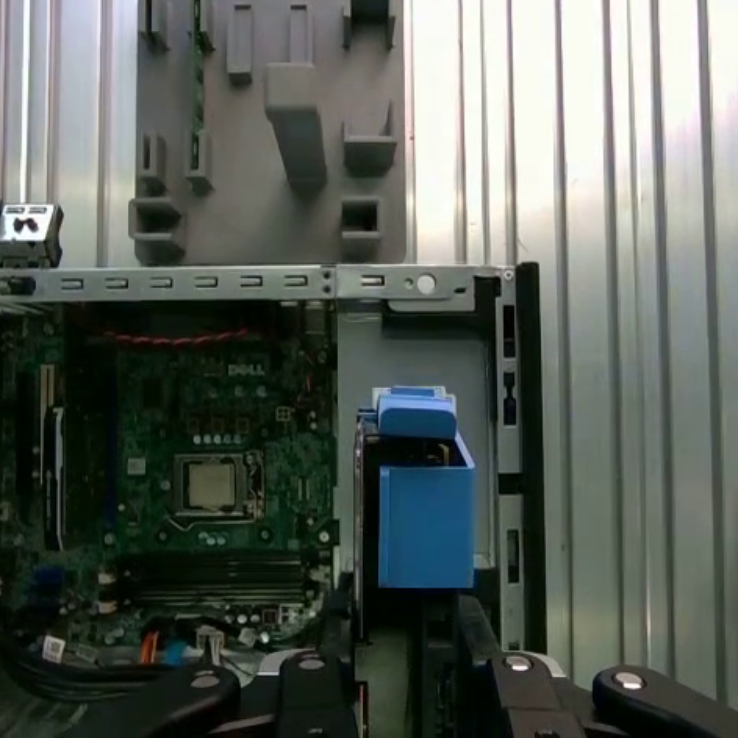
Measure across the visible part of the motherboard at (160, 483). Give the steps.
True span ≈ 24.3 cm
Edges: (2, 483), (333, 483)
Apparent span = 333 - 2 = 331 px
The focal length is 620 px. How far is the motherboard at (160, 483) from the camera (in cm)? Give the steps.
Distance = focal length · true span / apparent span = 620 · 24.3 / 331 = 45.5 cm
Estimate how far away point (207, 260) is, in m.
0.467
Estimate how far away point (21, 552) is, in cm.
44.7
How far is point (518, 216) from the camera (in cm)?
48.5
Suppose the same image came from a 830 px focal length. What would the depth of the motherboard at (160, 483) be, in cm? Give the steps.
Distance = focal length · true span / apparent span = 830 · 24.3 / 331 = 60.9 cm
